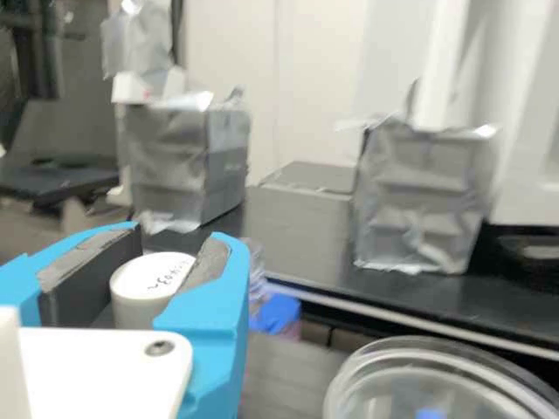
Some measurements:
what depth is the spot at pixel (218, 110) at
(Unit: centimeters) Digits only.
35.9
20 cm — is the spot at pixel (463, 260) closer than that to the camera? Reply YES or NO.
NO
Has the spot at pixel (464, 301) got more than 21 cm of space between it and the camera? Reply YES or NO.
YES
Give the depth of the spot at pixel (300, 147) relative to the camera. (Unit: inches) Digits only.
45.3
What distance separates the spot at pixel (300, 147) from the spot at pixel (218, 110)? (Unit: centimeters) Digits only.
80.4
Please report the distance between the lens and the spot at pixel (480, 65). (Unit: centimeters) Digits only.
33.5
